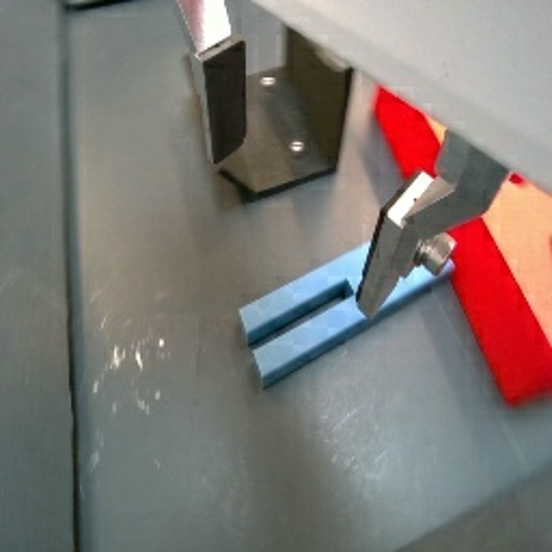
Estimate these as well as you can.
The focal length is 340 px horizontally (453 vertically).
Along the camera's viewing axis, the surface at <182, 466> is 19.8 cm out.
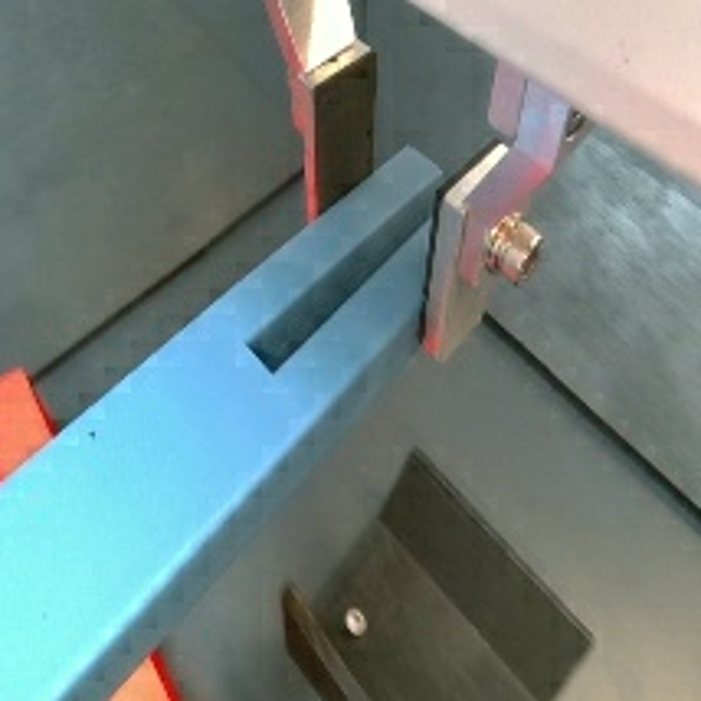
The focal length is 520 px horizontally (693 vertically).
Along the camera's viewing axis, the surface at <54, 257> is 33.6 cm out.
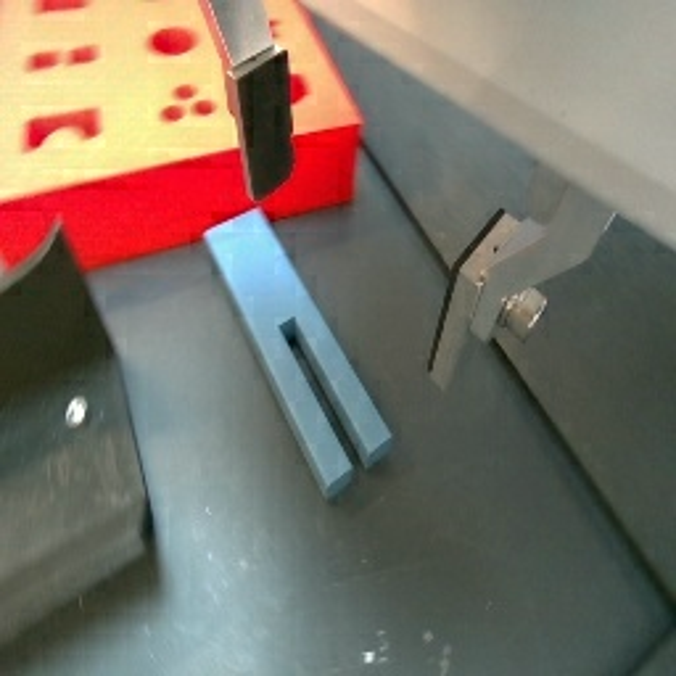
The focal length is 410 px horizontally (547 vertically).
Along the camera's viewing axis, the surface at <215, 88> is 28.0 cm out.
